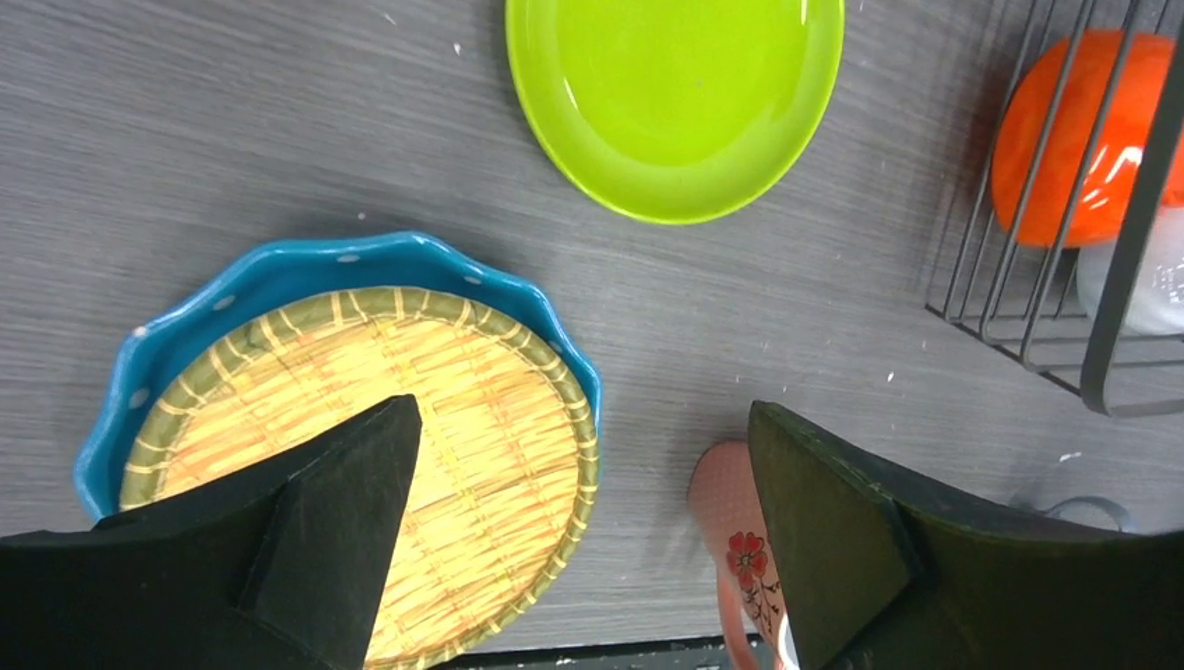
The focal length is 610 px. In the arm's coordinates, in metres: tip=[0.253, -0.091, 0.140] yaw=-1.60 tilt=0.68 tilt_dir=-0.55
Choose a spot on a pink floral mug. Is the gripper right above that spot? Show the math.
Pink floral mug: at (721, 496)
Spot straight below the gripper: (493, 320)
Offset right in the image ≈ 0.111 m
Offset up in the image ≈ -0.103 m
Image right, in the arm's axes = (cos(yaw), sin(yaw)) = (cos(-1.60), sin(-1.60)) = (-0.029, -1.000)
Image up, in the arm's axes = (-sin(yaw), cos(yaw)) = (1.000, -0.029)
Move = offset right * image right + offset up * image up = 0.111 * (-0.029, -1.000) + (-0.103) * (1.000, -0.029) = (-0.106, -0.108) m
Target = tip + move = (0.253, -0.091) + (-0.106, -0.108) = (0.147, -0.199) m
Length of the move = sqrt((-0.106)^2 + (-0.108)^2) = 0.151 m
Lined up (within 0.02 m)? 0.151 >= 0.02, so no
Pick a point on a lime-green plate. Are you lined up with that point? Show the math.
Lime-green plate: at (676, 90)
Spot straight below the gripper: (493, 320)
Offset right in the image ≈ 0.088 m
Offset up in the image ≈ 0.088 m
Image right, in the arm's axes = (cos(yaw), sin(yaw)) = (cos(-1.60), sin(-1.60)) = (-0.029, -1.000)
Image up, in the arm's axes = (-sin(yaw), cos(yaw)) = (1.000, -0.029)
Move = offset right * image right + offset up * image up = 0.088 * (-0.029, -1.000) + 0.088 * (1.000, -0.029) = (0.085, -0.091) m
Target = tip + move = (0.253, -0.091) + (0.085, -0.091) = (0.338, -0.182) m
Length of the move = sqrt(0.085^2 + (-0.091)^2) = 0.125 m
Lined up (within 0.02 m)? 0.125 >= 0.02, so no
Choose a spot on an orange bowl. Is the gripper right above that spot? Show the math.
Orange bowl: at (1103, 198)
Spot straight below the gripper: (493, 320)
Offset right in the image ≈ 0.285 m
Offset up in the image ≈ 0.042 m
Image right, in the arm's axes = (cos(yaw), sin(yaw)) = (cos(-1.60), sin(-1.60)) = (-0.029, -1.000)
Image up, in the arm's axes = (-sin(yaw), cos(yaw)) = (1.000, -0.029)
Move = offset right * image right + offset up * image up = 0.285 * (-0.029, -1.000) + 0.042 * (1.000, -0.029) = (0.034, -0.286) m
Target = tip + move = (0.253, -0.091) + (0.034, -0.286) = (0.287, -0.377) m
Length of the move = sqrt(0.034^2 + (-0.286)^2) = 0.288 m
Lined up (within 0.02 m)? 0.288 >= 0.02, so no
